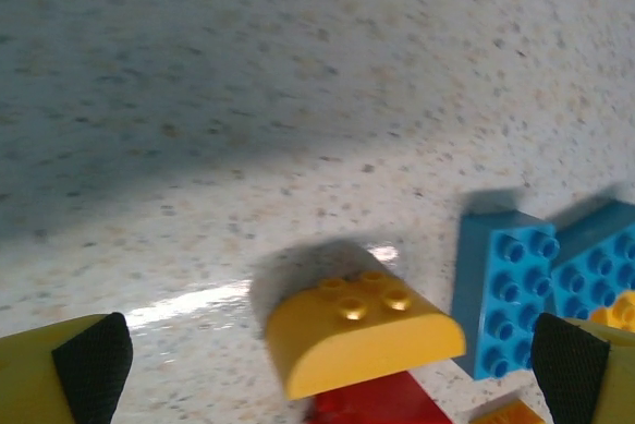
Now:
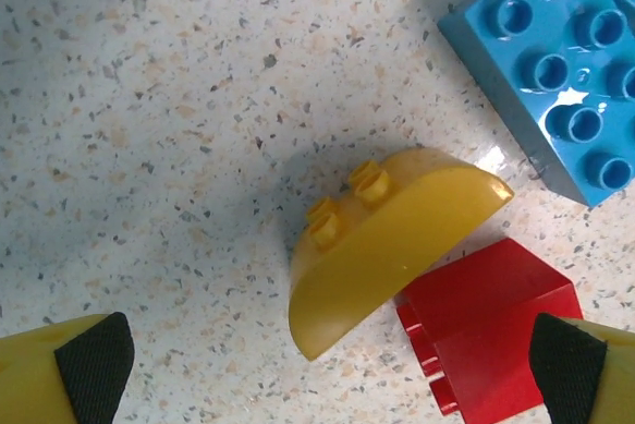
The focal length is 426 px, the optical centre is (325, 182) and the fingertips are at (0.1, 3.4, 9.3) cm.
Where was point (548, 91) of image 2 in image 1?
[501, 301]
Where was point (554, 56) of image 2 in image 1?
[517, 285]
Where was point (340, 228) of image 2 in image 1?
[363, 315]
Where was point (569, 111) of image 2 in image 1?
[501, 318]
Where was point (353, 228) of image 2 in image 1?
[377, 322]
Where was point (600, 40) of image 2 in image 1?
[537, 290]
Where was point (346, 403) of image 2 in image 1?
out of view
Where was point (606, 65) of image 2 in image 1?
[527, 304]
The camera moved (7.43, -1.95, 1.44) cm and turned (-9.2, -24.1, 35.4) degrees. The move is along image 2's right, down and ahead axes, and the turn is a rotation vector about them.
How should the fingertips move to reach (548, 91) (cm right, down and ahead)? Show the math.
Match in image 1: (501, 301)
Lens distortion: small
With the camera's turn undone = (501, 301) rotated by (9.2, 24.1, -35.4) degrees = (791, 30)
Parallax in x = 791 - 548 = 243 px
Pixels from centre = 791 - 325 = 466 px
Depth = (focal length · move right - pixels from centre · move ahead) / parallax = (426 · 7.43 - 466 · 1.44) / 243 = (3165.18 - 671.04) / 243 = 2494.14 / 243 = 10.3 cm
Right of the camera = (x - centre x) · depth / focal length = (548 - 325) · 10.3 / 426 = 5.4 cm
Down from the camera = (y - centre y) · depth / focal length = (91 - 182) · 10.3 / 426 = -2.2 cm
Offset = (right, down, depth) - fingertips = (5.4, -2.2, 10.3) - (0.1, 3.4, 9.3) = (5.3, -5.6, 1.0) cm
Is that point where the fingertips would close? no
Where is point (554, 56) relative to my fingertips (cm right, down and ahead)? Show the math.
Match in image 1: (517, 285)
Lens distortion: small
With the camera's turn undone = (517, 285) rotated by (9.2, 24.1, -35.4) degrees = (806, -4)
Parallax in x = 806 - 554 = 252 px
Pixels from centre = 806 - 325 = 481 px
Depth = (focal length · move right - pixels from centre · move ahead) / parallax = (426 · 7.43 - 481 · 1.44) / 252 = (3165.18 - 692.64) / 252 = 2472.54 / 252 = 9.8 cm
Right of the camera = (x - centre x) · depth / focal length = (554 - 325) · 9.8 / 426 = 5.3 cm
Down from the camera = (y - centre y) · depth / focal length = (56 - 182) · 9.8 / 426 = -2.9 cm
Offset = (right, down, depth) - fingertips = (5.3, -2.9, 9.8) - (0.1, 3.4, 9.3) = (5.2, -6.3, 0.5) cm
Is that point where the fingertips would close? no
